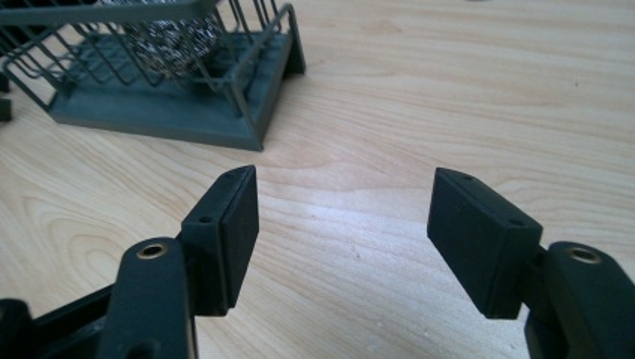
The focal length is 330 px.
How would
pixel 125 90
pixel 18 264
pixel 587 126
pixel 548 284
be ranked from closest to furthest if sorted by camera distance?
pixel 548 284, pixel 587 126, pixel 18 264, pixel 125 90

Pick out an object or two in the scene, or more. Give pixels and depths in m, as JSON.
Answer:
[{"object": "basket", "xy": [172, 118], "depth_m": 0.247}, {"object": "scouring ball", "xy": [168, 35], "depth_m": 0.201}]

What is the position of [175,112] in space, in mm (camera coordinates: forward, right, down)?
(248, -107, -51)

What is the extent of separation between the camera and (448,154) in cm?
19.6

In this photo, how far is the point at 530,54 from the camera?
23.8cm

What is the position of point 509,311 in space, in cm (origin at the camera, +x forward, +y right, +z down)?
(7.4, 4.4, 3.0)

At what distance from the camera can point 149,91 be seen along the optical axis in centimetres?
26.2

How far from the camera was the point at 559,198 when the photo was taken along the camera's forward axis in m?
0.166

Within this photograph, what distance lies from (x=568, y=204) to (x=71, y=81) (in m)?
0.392

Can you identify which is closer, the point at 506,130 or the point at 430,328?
the point at 430,328

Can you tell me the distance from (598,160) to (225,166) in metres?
0.222

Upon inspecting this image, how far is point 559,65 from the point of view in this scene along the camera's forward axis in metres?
0.226

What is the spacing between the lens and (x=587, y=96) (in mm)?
204

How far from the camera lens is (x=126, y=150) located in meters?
0.260

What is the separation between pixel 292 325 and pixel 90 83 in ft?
0.925

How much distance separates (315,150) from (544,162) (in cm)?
13.4

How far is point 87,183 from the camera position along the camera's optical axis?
246mm

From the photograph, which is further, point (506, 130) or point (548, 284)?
point (506, 130)
